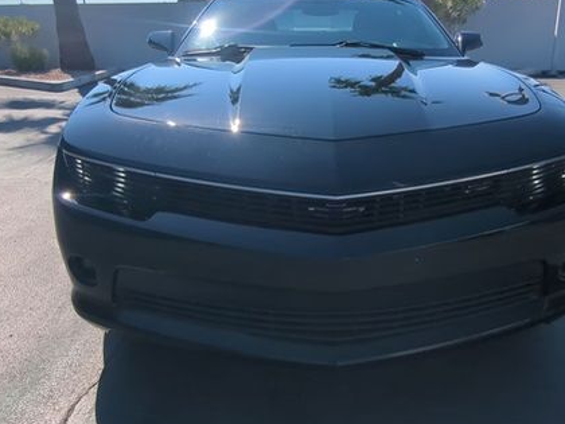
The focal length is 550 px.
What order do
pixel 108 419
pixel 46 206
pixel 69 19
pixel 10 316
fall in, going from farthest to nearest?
pixel 69 19, pixel 46 206, pixel 10 316, pixel 108 419

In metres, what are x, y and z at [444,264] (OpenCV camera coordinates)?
(0.54, 0.17, 1.78)

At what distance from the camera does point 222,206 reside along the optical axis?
6.11 feet

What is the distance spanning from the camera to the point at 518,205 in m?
1.89

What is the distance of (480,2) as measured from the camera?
1348 centimetres

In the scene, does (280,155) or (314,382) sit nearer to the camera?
(280,155)

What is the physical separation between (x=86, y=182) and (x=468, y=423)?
1.72 meters

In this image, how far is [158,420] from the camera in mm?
2243

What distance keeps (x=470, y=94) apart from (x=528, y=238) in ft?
2.31

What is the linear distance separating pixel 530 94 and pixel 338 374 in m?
1.50

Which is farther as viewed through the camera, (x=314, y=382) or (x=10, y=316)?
(x=10, y=316)

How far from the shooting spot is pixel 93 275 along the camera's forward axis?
6.88 feet

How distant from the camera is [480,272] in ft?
6.01

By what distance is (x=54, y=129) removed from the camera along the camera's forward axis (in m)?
7.68

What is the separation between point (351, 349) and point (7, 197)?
411 centimetres

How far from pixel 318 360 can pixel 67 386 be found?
1.26 meters

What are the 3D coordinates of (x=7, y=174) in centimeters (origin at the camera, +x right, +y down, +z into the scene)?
(-270, -38, 565)

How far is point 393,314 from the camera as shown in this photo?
1.84 m

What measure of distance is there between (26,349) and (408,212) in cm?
203

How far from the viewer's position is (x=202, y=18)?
3.80 meters

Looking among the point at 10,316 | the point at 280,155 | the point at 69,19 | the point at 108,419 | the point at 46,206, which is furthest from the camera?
the point at 69,19

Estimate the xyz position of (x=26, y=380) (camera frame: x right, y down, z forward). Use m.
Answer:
(-1.13, 0.74, 2.55)

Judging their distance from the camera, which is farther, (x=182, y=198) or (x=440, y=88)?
(x=440, y=88)
